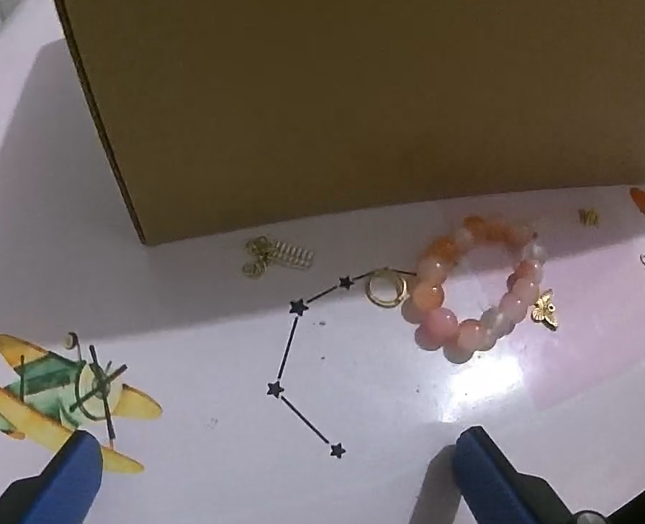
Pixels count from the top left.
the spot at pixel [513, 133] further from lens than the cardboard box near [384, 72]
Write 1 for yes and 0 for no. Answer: 1
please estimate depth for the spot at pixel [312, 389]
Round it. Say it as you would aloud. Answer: twelve centimetres
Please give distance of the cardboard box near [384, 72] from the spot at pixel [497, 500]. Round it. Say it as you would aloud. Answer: eleven centimetres
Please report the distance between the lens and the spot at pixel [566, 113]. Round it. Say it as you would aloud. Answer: thirteen centimetres
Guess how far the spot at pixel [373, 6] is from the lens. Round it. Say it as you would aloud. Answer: nine centimetres
